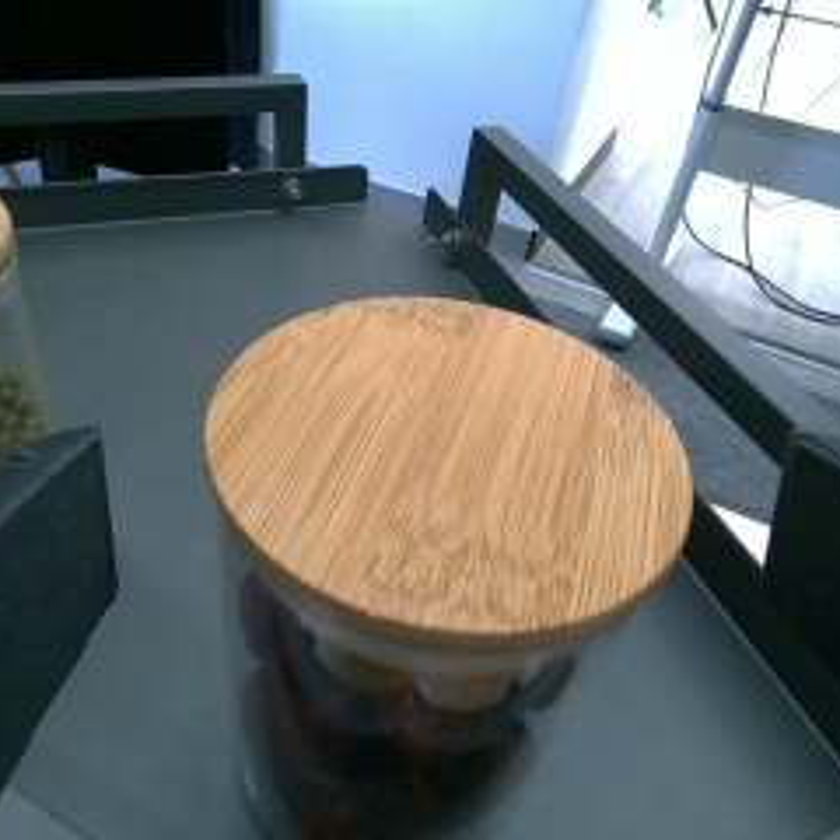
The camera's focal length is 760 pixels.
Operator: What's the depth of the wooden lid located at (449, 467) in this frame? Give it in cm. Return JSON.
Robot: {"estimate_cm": 9.9}
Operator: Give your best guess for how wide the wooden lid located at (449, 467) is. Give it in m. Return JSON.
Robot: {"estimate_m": 0.063}
